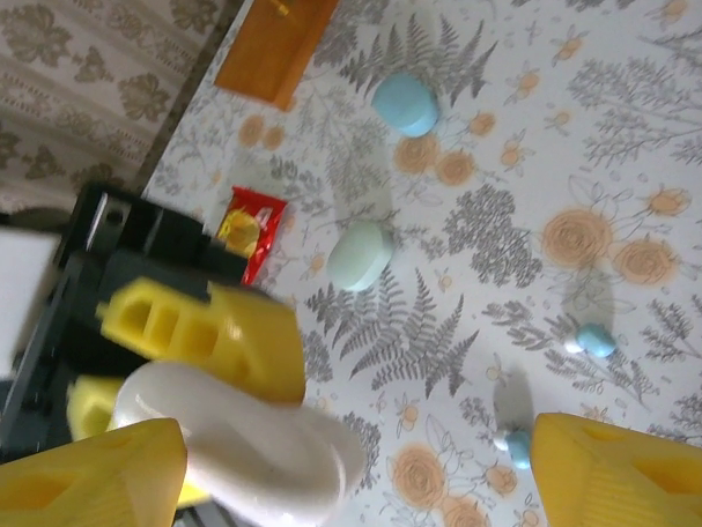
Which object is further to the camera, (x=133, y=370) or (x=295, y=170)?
(x=295, y=170)

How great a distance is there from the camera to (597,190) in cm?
29.4

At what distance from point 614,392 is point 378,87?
11.38 inches

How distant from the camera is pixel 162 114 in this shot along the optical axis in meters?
0.66

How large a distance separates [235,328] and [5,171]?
0.61 metres

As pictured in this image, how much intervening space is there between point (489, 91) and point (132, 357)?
0.32 metres

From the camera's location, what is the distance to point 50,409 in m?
0.15

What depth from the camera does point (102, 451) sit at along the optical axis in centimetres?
7.5

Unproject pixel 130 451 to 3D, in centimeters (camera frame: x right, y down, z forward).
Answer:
(-3.7, 3.1, 7.5)

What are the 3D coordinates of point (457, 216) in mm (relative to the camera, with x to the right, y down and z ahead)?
(81, -36, 345)

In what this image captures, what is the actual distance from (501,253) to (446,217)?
0.172 ft

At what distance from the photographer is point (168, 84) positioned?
2.113ft

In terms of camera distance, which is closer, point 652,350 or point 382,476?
point 652,350

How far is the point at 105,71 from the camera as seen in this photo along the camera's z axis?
583 mm

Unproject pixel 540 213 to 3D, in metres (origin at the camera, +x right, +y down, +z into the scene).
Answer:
(0.131, -0.035, 0.311)

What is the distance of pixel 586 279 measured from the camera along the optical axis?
0.935 ft

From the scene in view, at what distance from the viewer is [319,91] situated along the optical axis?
0.46 m

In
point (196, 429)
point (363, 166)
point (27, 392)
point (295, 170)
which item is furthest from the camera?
point (295, 170)

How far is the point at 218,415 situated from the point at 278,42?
1.576 ft

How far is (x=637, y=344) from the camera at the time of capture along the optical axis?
26.2 cm

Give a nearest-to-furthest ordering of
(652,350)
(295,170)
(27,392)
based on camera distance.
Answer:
(27,392)
(652,350)
(295,170)

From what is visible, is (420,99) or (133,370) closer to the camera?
(133,370)

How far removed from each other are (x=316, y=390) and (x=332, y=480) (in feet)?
0.92
